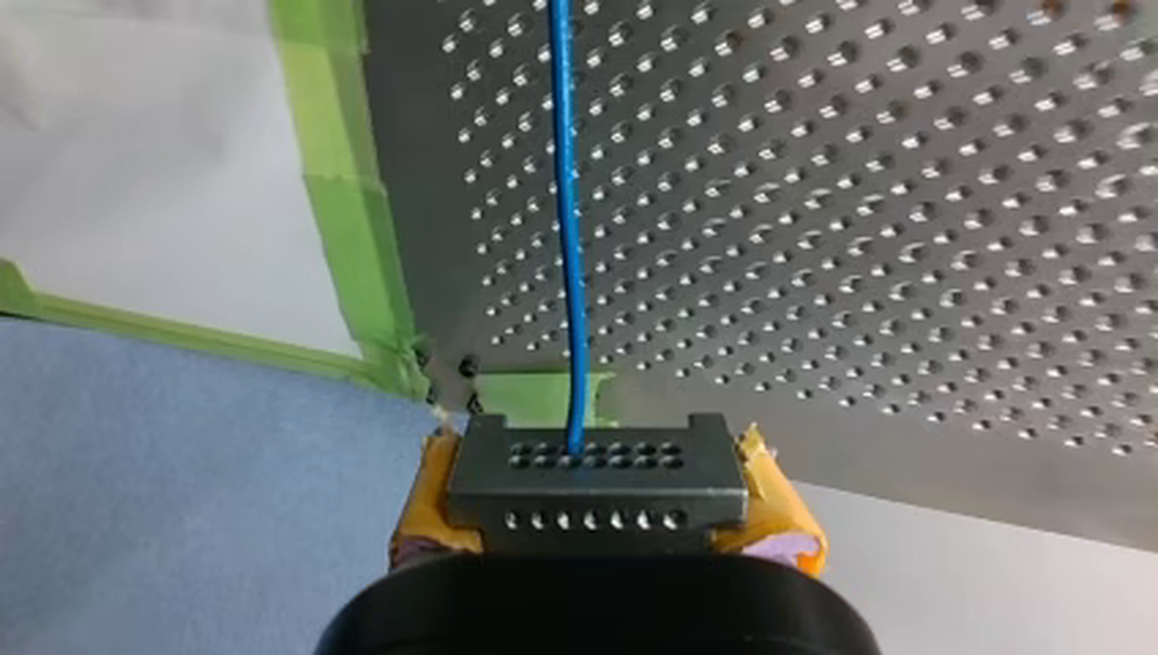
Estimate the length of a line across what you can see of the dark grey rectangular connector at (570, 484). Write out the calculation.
Actual size ~ 4.1 cm
Edges: (449, 484), (744, 484)
Size in the image = 744 - 449 = 295 px
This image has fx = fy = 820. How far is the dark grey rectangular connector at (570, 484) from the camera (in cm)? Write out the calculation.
Depth = focal length * actual size / size in the image = 820 * 4.1 / 295 = 11.4 cm
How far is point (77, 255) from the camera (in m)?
0.50
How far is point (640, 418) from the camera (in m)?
0.45
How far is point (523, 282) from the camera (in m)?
0.41
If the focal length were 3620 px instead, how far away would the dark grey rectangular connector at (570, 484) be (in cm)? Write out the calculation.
Depth = focal length * actual size / size in the image = 3620 * 4.1 / 295 = 50.3 cm
